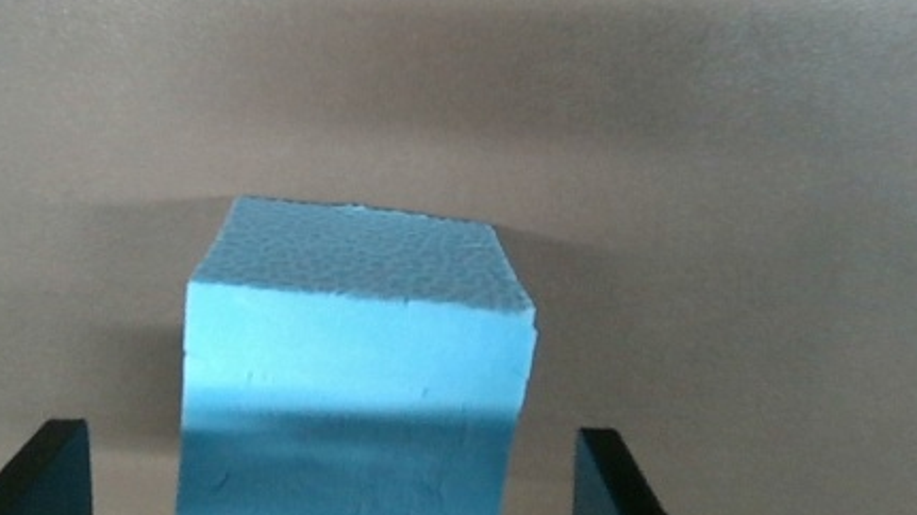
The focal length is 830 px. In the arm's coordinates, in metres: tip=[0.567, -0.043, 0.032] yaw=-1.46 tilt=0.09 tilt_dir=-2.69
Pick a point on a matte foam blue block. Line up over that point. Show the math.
Matte foam blue block: at (347, 420)
Going straight down, the gripper lands at: (333, 476)
Error right in the picture ≈ 0.004 m
Error up in the picture ≈ 0.024 m
Picture right, in the arm's axes = (cos(yaw), sin(yaw)) = (cos(-1.46), sin(-1.46)) = (0.111, -0.994)
Picture up, in the arm's axes = (-sin(yaw), cos(yaw)) = (0.994, 0.111)
Move = error right × picture right + error up × picture up = 0.004 × (0.111, -0.994) + 0.024 × (0.994, 0.111) = (0.024, -0.001) m
Goal = tip + move = (0.567, -0.043) + (0.024, -0.001) = (0.591, -0.044) m
Distance to move = √(0.024² + (-0.001)²) = 0.024 m
Lined up already (within 0.02 m)? 0.024 ≥ 0.02, so no
